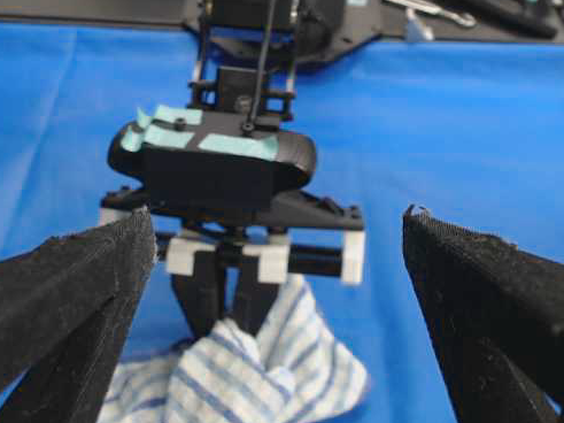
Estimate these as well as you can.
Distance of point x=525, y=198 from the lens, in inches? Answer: 23.5 inches
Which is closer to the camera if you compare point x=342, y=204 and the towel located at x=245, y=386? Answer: the towel located at x=245, y=386
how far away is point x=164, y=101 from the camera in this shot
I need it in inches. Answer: 26.1 inches
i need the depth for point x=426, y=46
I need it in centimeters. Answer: 74.2 centimeters
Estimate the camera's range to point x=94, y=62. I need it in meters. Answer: 0.701 meters
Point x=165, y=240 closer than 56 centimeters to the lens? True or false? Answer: true
